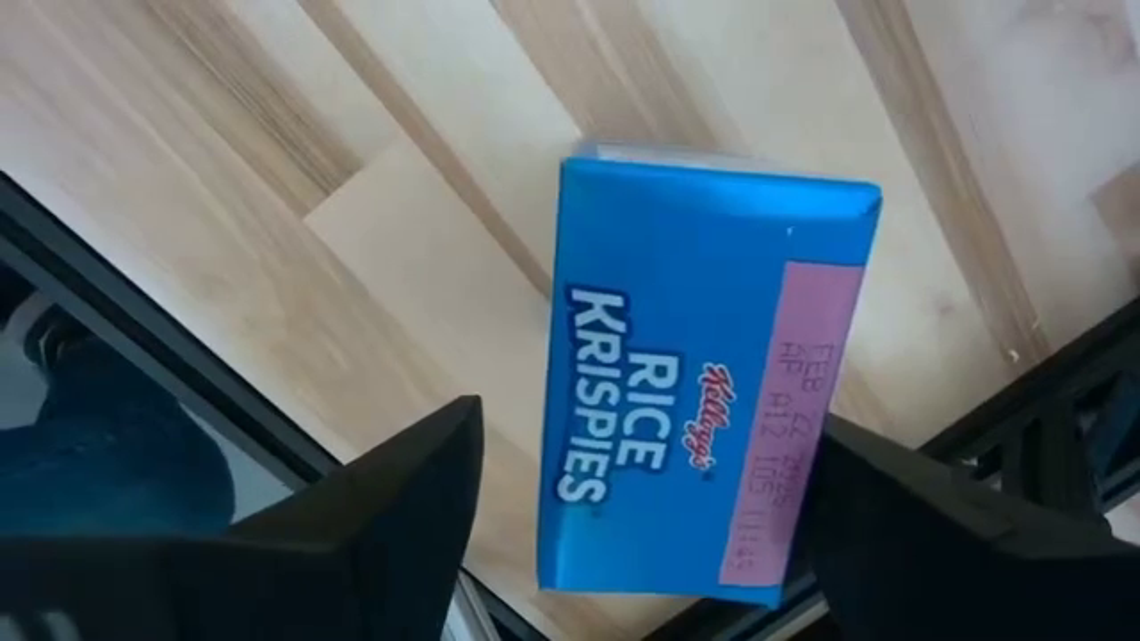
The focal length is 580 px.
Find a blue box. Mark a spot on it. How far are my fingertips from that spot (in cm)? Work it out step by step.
Where the fingertips would meet: at (633, 424), depth: about 10.9 cm
Blue box: at (709, 260), depth: about 7.0 cm
Forward = object depth - fingertip depth = 7.0 - 10.9 = -3.9 cm
Right of the fingertips: about 0.6 cm
Down from the fingertips: about -2.6 cm
Distance = sqrt(forward^2 + right^2 + down^2) = sqrt((-3.9)^2 + 0.6^2 + (-2.6)^2) = 4.7 cm
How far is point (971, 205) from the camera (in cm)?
21.5
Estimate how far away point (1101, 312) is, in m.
0.240
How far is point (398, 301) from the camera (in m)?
0.195
